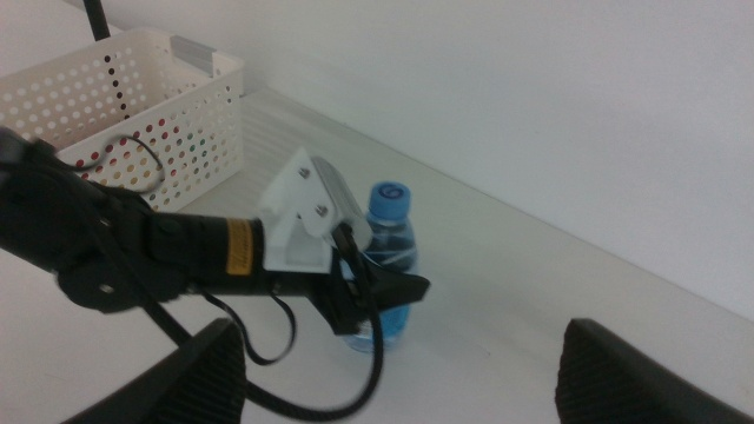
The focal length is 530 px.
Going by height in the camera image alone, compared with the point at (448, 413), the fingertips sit higher.
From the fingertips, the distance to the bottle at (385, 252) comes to 27.0 centimetres.
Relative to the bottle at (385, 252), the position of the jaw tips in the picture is lower.
